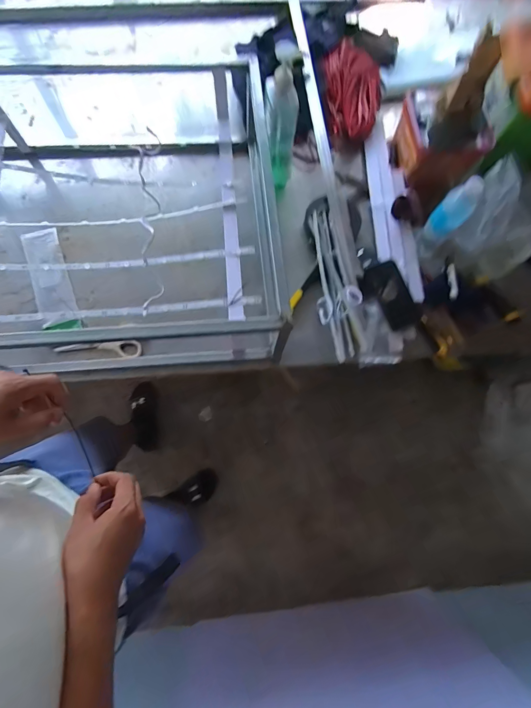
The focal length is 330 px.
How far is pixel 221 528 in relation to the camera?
4.155 ft

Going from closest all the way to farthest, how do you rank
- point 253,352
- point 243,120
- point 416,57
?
1. point 253,352
2. point 243,120
3. point 416,57

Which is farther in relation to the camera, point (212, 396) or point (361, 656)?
point (212, 396)

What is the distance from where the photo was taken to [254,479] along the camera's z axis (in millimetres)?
1318

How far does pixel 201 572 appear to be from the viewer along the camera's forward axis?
1.224 metres

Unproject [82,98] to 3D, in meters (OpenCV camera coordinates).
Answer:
(-0.470, -0.655, 0.855)

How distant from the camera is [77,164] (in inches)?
34.15

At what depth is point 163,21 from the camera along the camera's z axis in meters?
1.004

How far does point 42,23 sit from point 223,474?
1.590 metres

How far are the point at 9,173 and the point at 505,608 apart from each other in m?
1.965

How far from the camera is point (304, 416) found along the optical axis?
1.341 meters

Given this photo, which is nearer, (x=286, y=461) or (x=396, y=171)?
(x=396, y=171)

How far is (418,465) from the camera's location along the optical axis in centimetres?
140.1

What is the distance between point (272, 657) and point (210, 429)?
0.751 metres

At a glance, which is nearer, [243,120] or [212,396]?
[243,120]

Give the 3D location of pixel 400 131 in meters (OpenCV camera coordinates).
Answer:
(0.351, -0.579, 0.866)

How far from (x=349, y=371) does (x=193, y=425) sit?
2.219 ft

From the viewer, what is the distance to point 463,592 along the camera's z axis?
49.04 inches

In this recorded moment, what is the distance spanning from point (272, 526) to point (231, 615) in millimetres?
322

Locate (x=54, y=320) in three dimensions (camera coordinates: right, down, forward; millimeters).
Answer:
(-405, -64, 641)

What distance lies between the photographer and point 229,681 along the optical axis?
3.006ft

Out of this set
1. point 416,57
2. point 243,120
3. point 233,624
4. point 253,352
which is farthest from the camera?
point 233,624

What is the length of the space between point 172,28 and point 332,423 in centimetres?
140.4
